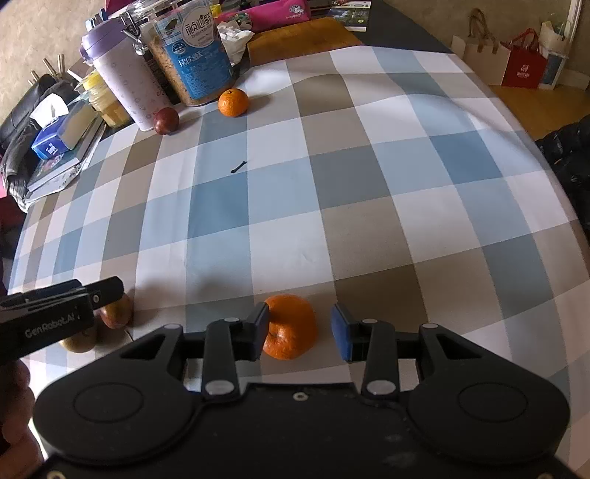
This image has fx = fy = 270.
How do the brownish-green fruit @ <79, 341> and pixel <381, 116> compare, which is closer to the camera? The brownish-green fruit @ <79, 341>
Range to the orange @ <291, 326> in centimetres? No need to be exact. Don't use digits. Sixteen centimetres
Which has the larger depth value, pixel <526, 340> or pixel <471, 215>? Pixel <471, 215>
